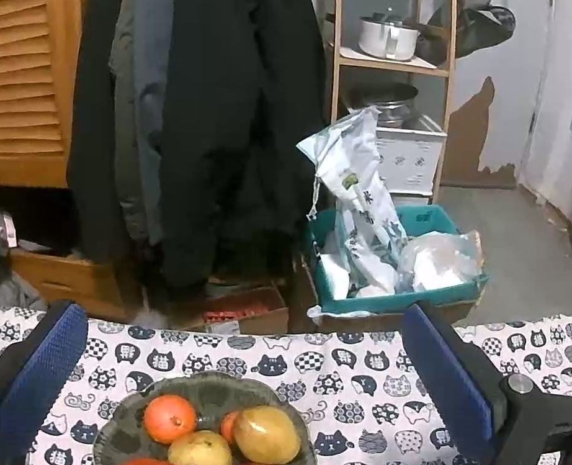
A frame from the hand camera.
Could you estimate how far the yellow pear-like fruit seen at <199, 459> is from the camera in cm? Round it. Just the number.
34
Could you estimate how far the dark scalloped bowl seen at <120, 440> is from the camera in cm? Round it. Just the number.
39
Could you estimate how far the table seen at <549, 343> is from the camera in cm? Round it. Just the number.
53
